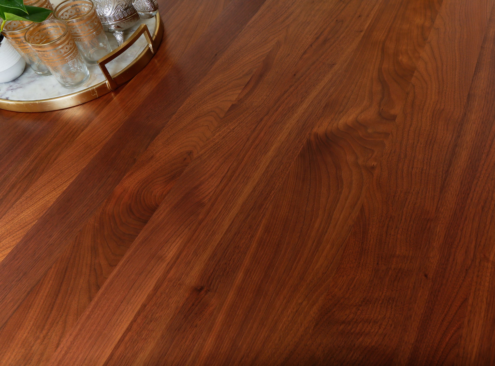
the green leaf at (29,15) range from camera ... 28.1 inches
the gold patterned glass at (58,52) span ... 3.8 inches
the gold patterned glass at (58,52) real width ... 1.9 inches
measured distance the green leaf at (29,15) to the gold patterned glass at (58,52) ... 2.1 inches
